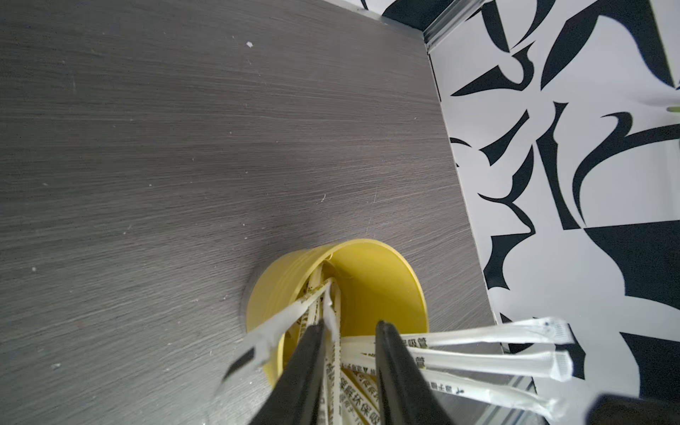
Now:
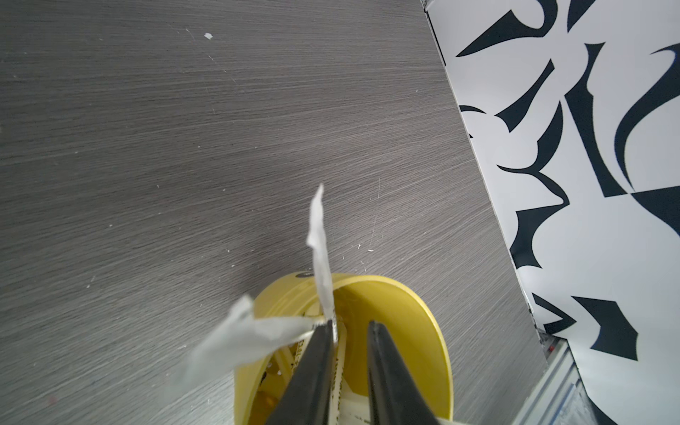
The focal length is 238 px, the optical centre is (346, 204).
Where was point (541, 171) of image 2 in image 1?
[514, 202]
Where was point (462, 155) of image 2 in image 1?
[448, 179]
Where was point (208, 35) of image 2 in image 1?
[250, 44]
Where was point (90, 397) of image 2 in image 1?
[113, 329]
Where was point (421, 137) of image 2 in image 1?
[415, 157]
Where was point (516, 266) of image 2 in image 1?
[488, 286]
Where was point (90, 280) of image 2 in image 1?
[127, 228]
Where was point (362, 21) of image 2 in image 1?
[375, 53]
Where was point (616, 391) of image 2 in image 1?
[566, 410]
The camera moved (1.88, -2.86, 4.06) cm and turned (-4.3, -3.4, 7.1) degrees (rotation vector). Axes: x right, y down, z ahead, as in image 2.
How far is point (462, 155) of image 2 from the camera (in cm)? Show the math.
Match in image 1: (448, 179)
Lens distortion: small
With the camera's turn undone = (448, 179) rotated by (4.3, 3.4, -7.1) degrees = (461, 146)
Shift in y = 146 − 155 = -9 px, too small to triangulate
Estimated depth ≈ 43.4 cm
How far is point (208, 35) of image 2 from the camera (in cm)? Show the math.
Match in image 1: (250, 44)
Lens distortion: small, but non-square pixels can throw off triangulation
Estimated depth ≈ 26.0 cm
